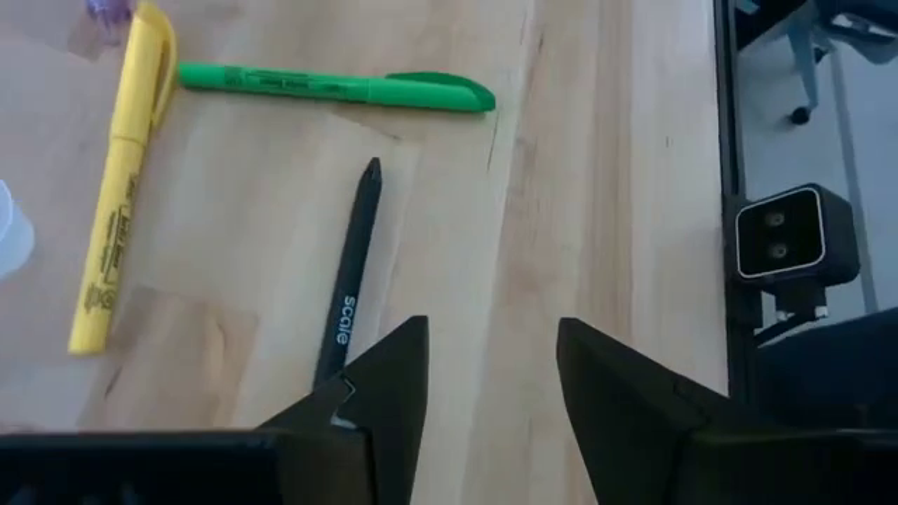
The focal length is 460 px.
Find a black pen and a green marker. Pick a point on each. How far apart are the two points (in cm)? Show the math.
Black pen: pixel (348, 292), depth ≈ 17.7 cm
Green marker: pixel (337, 89), depth ≈ 19.8 cm
Gap across the image ≈ 8.8 cm
Depth gap = 19.8 − 17.7 = 2.1 cm
Straight-line distance = √(gap across the image² + depth gap²) = √(8.8² + 2.1²) = 9.0 cm
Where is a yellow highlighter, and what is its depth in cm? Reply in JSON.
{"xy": [118, 183], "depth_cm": 15.7}
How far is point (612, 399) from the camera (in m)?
0.077
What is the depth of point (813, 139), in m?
1.744
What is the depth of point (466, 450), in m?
0.183
